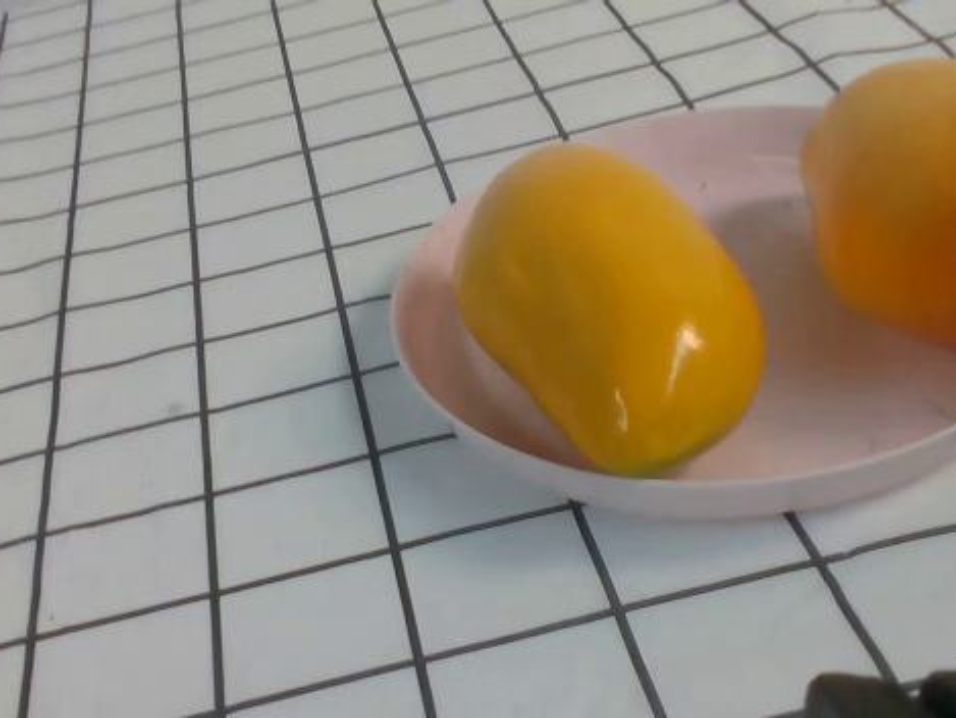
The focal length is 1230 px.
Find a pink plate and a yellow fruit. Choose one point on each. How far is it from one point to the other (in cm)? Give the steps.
Pink plate: pixel (861, 408), depth: about 31.6 cm
Yellow fruit: pixel (598, 290), depth: about 28.9 cm
Offset in the image plane: about 7.5 cm
Depth offset = 31.6 - 28.9 = 2.7 cm
Distance = sqrt(offset in the image plane^2 + depth offset^2) = sqrt(7.5^2 + 2.7^2) = 8.0 cm
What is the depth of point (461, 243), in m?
0.337
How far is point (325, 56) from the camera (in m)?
0.557
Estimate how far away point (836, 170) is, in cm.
32.3
